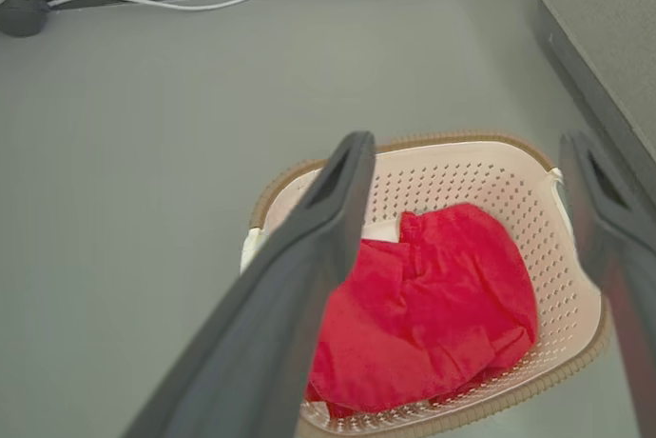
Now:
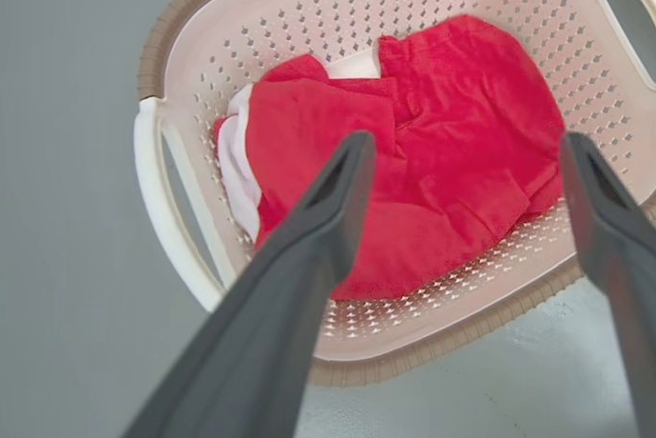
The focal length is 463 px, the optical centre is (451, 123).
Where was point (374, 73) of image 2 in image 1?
[394, 238]
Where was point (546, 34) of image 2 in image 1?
[524, 225]
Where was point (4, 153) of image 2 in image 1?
[120, 254]
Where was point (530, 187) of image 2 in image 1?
[497, 343]
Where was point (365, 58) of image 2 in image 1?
[390, 226]
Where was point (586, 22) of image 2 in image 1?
[549, 218]
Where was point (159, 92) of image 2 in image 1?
[261, 225]
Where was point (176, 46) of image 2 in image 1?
[277, 197]
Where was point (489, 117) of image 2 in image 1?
[475, 284]
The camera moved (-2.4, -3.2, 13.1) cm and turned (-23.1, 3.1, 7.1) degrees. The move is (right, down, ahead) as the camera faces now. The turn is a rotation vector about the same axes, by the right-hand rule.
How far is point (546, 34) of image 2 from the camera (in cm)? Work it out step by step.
Same point in image 1: (524, 225)
Lens distortion: small
With the camera's turn undone = (524, 225) rotated by (23.1, -3.1, -7.1) degrees = (498, 28)
Disparity in x = 498 - 546 = -48 px
Pixels from centre = 498 - 451 = 47 px
Depth = (focal length × move right - pixels from centre × move ahead) / disparity = (463 × (-2.4) - 47 × 13.1) / (-48) = (-1111.2 - 615.7) / (-48) = -1726.9 / (-48) = 36.0 cm
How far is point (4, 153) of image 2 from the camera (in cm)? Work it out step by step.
Same point in image 1: (120, 254)
Lens distortion: too large to triangulate
Depth by eye ≈ 30.1 cm
